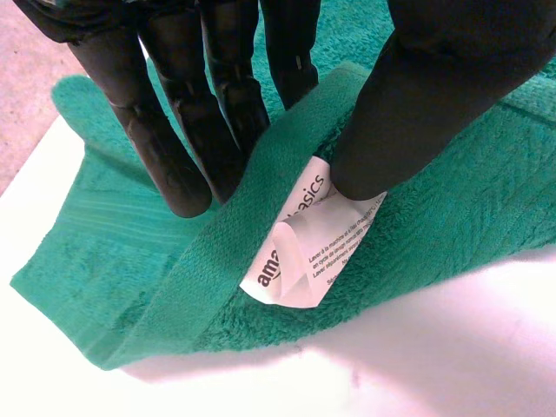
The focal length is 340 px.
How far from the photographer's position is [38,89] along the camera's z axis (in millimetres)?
518

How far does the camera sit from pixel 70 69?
0.543 m

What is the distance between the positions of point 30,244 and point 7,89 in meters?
0.273

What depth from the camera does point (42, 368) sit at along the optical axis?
0.828ft

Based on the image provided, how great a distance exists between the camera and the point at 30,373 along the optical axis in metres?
0.257

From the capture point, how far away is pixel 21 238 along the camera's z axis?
394 millimetres

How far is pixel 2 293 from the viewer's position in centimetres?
34.0

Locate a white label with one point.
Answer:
(303, 252)

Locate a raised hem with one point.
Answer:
(261, 183)

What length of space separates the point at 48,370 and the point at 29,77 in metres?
0.458

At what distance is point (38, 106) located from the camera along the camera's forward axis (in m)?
0.521

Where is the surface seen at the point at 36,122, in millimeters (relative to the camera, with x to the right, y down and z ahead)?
(-375, -137, 522)

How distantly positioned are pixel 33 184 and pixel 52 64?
20.5 cm

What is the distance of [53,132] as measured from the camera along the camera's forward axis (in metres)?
0.514

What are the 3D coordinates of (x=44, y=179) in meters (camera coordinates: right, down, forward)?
(-0.306, -0.042, 0.442)
